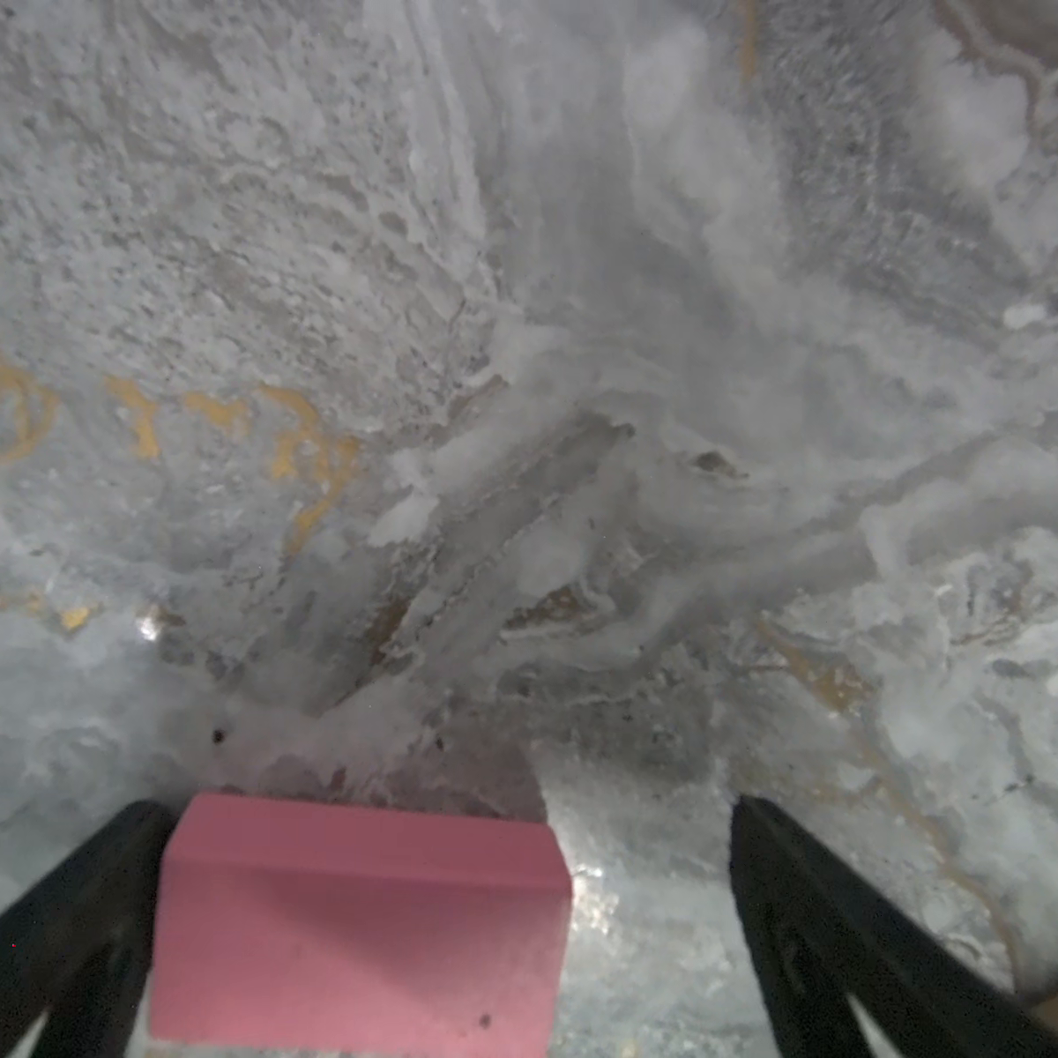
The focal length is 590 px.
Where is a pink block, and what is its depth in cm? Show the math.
Location: (346, 927)
Opposite edges: (157, 914), (563, 952)
Span in pixels = sqrt((563 - 157)^2 + (952 - 914)^2) = 408 px
True span: about 5.8 cm
Distance from the camera = focal length * true span / span in pixels = 590 * 5.8 / 408 = 8.4 cm
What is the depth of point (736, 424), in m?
0.097
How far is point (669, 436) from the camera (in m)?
0.096
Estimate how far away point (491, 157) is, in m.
0.088
